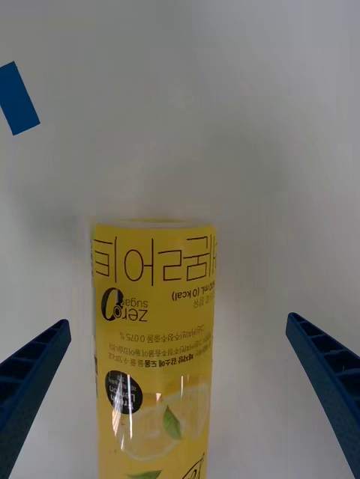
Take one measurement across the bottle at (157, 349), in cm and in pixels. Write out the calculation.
Real size ≈ 5.8 cm
Endpoints: (94, 349), (212, 349)
Apparent size = 212 - 94 = 118 px
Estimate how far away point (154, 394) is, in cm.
13.2
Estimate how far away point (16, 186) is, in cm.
18.3
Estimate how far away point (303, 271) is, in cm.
18.3
